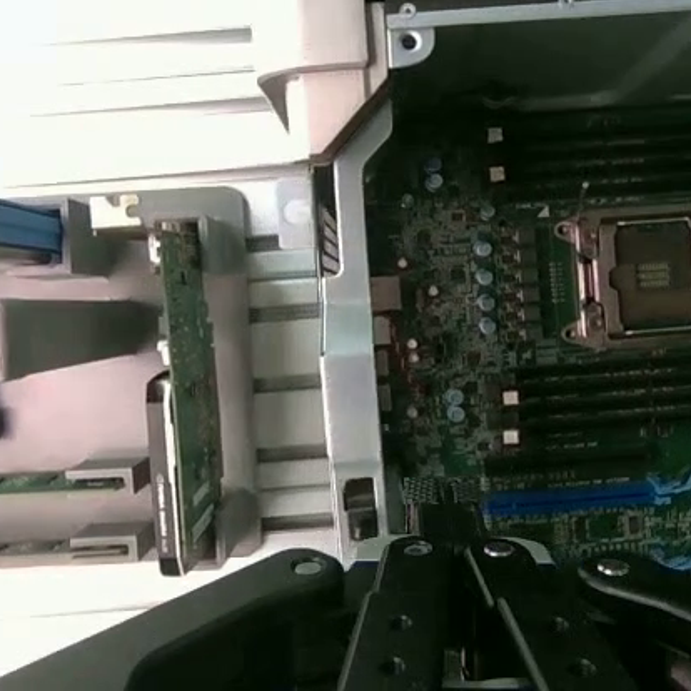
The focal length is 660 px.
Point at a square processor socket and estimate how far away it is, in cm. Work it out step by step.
Location: (655, 264)
Endpoints: (648, 208), (657, 346)
Size in the image = sqrt((657 - 648)**2 + (346 - 208)**2) = 138 px
True size ~ 7.5 cm
Depth = focal length * true size / size in the image = 660 * 7.5 / 138 = 35.9 cm
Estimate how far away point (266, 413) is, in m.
0.372
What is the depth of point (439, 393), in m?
0.355
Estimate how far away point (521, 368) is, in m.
0.353
